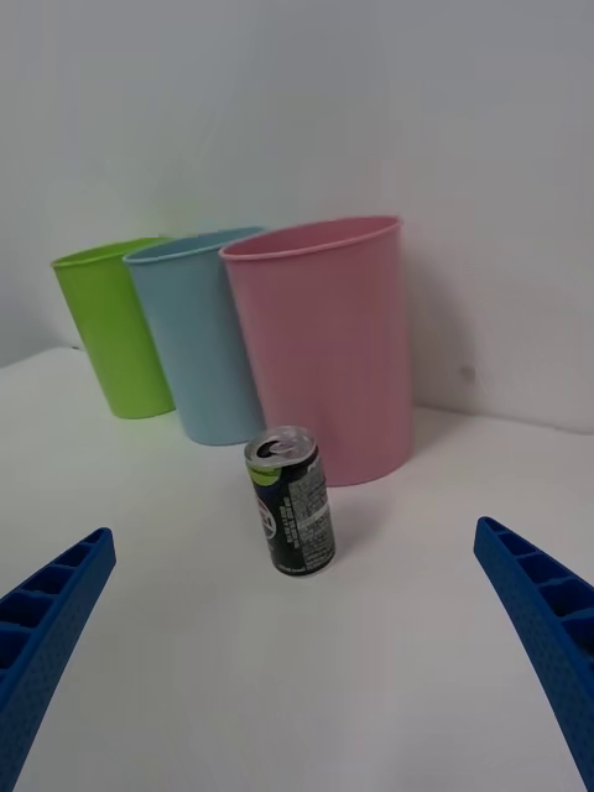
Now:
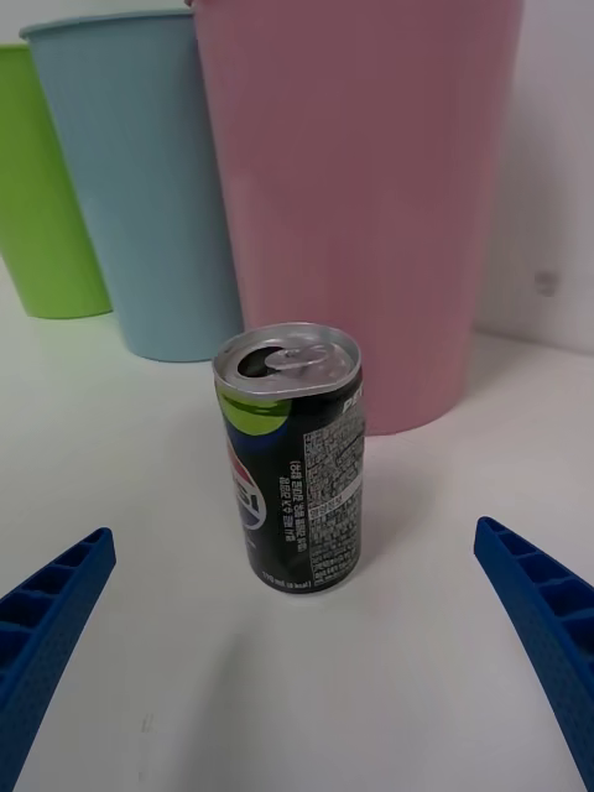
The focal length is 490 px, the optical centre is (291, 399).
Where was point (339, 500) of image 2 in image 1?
[313, 518]
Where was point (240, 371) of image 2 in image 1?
[258, 455]
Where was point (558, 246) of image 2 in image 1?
[469, 350]
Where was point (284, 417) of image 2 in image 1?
[278, 476]
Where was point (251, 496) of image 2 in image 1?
[268, 518]
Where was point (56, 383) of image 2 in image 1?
[143, 464]
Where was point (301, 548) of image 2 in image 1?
[296, 546]
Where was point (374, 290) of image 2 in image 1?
[335, 398]
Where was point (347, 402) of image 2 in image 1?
[309, 466]
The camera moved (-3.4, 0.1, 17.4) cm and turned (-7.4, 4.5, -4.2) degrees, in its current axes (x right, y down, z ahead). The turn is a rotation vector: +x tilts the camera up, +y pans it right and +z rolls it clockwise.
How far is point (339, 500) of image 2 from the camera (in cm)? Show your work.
Same point in image 1: (313, 518)
Lens distortion: small
Without the rotation = (313, 518) rotated by (7.4, -4.5, 4.2) degrees = (268, 453)
Shift in x = 268 − 339 = -71 px
Pixels from centre = 268 − 291 = -23 px
Depth = (focal length × move right − pixels from centre × move ahead) / shift = (490 × (-3.4) − (-23) × 17.4) / (-71) = (-1666 − (-400.2)) / (-71) = -1265.8 / (-71) = 17.8 cm
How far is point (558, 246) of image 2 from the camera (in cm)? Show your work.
Same point in image 1: (469, 350)
Lens distortion: small
Without the rotation = (469, 350) rotated by (7.4, -4.5, 4.2) degrees = (435, 299)
Shift in x = 435 − 558 = -123 px
Pixels from centre = 435 − 291 = 144 px
Depth = (focal length × move right − pixels from centre × move ahead) / shift = (490 × (-3.4) − 144 × 17.4) / (-123) = (-1666 − 2505.6) / (-123) = -4171.6 / (-123) = 33.9 cm
